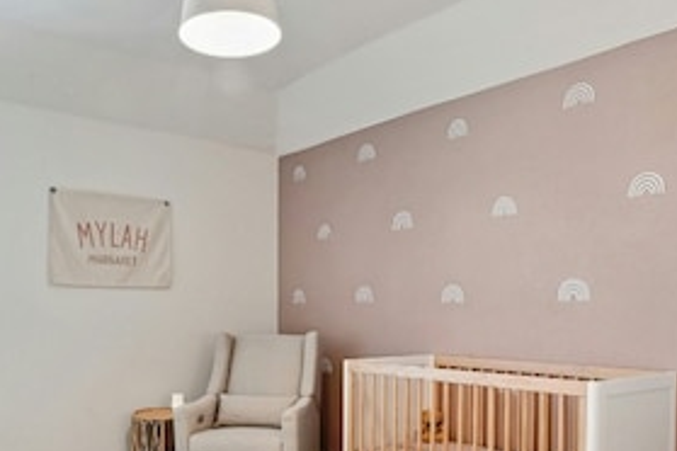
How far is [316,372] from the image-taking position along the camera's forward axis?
3792mm

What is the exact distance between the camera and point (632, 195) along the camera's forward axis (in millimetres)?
2858

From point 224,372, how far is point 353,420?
1.14 metres

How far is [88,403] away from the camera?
3569 millimetres

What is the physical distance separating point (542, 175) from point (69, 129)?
2617mm

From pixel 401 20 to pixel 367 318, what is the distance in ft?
5.56

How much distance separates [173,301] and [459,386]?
79.9 inches

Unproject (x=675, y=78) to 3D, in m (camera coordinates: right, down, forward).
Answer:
(1.32, -0.56, 2.79)

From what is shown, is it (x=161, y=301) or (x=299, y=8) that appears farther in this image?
(x=161, y=301)

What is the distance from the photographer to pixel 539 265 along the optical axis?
3122mm

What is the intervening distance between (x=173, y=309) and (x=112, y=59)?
1554 mm

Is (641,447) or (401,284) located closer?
(641,447)

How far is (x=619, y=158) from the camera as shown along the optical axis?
292cm

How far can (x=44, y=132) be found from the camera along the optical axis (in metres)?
3.58

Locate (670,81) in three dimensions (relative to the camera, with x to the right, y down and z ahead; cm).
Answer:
(130, -55, 280)

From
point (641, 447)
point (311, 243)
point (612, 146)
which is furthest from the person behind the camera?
point (311, 243)

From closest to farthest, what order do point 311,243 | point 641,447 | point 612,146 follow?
point 641,447, point 612,146, point 311,243

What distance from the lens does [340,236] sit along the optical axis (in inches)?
163

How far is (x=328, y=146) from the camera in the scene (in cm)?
428

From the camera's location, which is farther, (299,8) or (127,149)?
(127,149)

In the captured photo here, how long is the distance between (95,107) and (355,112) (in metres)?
1.57

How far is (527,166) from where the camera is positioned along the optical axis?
10.6ft

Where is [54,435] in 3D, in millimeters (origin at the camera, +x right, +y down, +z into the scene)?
(-1663, 1224, 3402)
